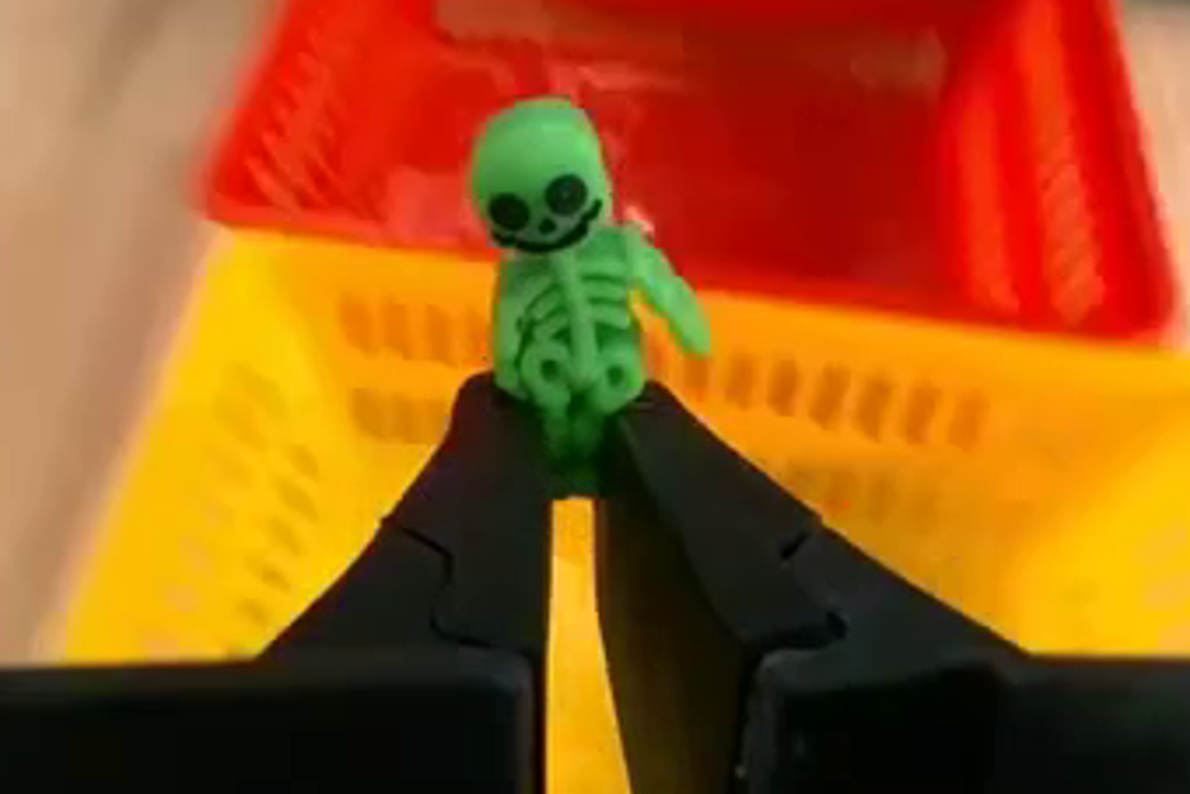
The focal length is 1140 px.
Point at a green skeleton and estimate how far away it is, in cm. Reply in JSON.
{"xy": [579, 264], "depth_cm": 10.3}
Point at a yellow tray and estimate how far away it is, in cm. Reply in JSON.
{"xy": [1037, 466], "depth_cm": 17.7}
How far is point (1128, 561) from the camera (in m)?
0.167
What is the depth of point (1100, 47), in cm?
20.0
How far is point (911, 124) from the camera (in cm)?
25.6
